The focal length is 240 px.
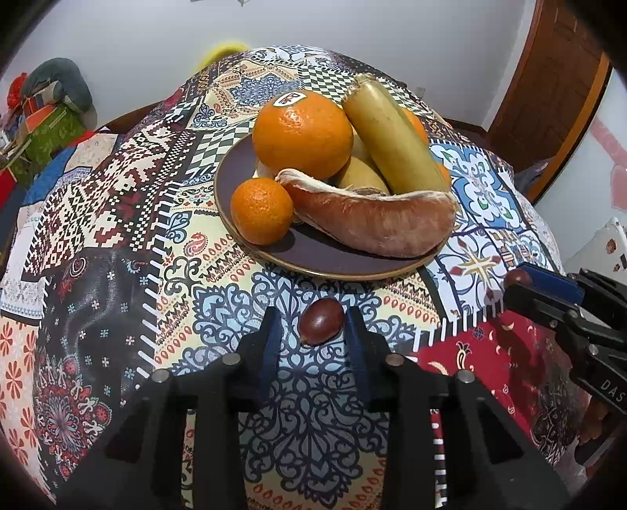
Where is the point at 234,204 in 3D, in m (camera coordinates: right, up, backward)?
(-0.042, 0.026, -0.120)

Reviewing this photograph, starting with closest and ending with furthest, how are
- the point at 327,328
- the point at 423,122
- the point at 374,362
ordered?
1. the point at 374,362
2. the point at 327,328
3. the point at 423,122

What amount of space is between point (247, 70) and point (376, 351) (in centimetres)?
46.9

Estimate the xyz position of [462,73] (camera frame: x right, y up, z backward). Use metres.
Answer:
(1.106, 1.334, -1.154)

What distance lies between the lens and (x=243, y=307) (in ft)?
0.42

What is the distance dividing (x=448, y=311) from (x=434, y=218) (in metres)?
0.06

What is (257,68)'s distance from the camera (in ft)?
1.14

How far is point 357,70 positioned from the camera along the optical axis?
42.5 centimetres

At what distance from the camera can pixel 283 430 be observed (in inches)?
3.53

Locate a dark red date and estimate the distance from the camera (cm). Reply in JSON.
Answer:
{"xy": [321, 320], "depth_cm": 11.6}

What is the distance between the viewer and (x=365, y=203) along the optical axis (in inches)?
4.83

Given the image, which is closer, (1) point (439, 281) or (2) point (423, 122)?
(1) point (439, 281)

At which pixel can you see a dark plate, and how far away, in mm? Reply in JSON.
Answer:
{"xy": [325, 263], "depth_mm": 136}

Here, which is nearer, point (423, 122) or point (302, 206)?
point (302, 206)

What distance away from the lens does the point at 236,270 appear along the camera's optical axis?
0.449ft

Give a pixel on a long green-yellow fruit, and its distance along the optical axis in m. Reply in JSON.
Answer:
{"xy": [392, 133], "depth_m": 0.129}

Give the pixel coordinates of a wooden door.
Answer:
(549,79)

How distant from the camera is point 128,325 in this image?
105mm

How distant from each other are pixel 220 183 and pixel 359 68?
0.49 metres

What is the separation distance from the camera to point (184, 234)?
14.1cm

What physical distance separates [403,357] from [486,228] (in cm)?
16.6
